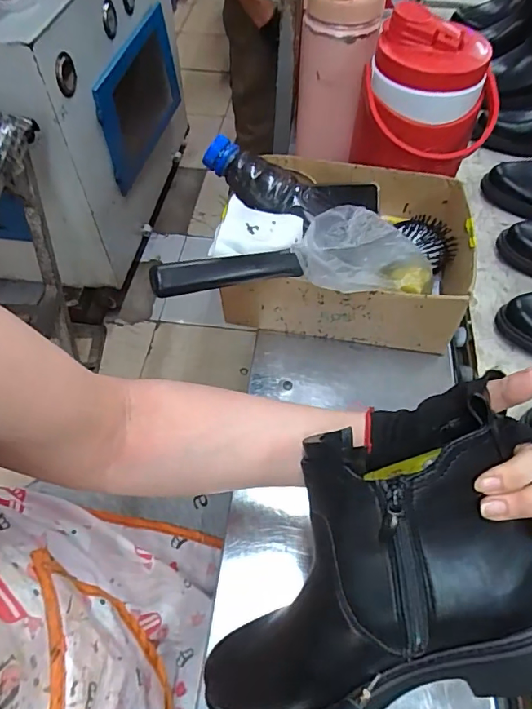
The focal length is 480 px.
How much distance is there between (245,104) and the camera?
1.164m

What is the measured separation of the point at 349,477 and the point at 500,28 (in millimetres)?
1037

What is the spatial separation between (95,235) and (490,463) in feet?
3.873

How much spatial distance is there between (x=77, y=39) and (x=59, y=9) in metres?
0.073

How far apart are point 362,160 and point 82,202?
0.814 metres

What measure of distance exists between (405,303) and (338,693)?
0.328 metres

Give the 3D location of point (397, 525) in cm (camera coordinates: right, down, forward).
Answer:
(7.7, 9.9, 28.7)

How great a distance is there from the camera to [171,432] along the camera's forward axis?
0.331 m

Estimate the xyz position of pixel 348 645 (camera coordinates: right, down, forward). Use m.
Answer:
(0.051, 0.181, 0.310)

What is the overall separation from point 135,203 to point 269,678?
1342mm

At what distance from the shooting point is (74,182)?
3.632 feet

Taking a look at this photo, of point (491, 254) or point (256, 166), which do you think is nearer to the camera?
point (256, 166)

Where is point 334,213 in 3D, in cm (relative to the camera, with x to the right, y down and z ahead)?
(6.7, -13.8, 46.2)

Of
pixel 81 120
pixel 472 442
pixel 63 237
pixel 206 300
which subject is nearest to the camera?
pixel 472 442

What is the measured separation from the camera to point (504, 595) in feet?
0.926

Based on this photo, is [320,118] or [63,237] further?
[63,237]

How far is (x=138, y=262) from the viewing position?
1558mm

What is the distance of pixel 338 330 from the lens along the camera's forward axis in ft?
1.804

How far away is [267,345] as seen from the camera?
1.890 feet

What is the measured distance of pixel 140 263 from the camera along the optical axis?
63.79 inches

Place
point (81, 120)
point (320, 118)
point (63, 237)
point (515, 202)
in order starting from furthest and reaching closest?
point (63, 237), point (81, 120), point (515, 202), point (320, 118)

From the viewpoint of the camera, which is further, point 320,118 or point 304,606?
point 320,118

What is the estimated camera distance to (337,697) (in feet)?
1.042
